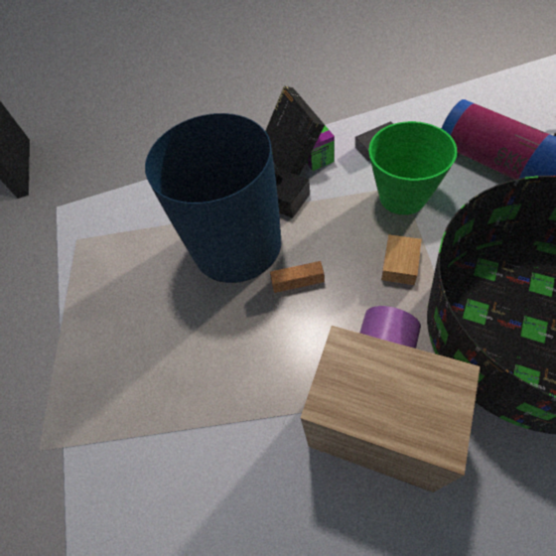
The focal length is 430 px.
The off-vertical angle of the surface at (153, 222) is 89 deg.
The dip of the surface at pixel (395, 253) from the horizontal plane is 0 deg.
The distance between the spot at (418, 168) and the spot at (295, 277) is 21.4 centimeters.
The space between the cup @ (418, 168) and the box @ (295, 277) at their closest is 11.1 centimeters.
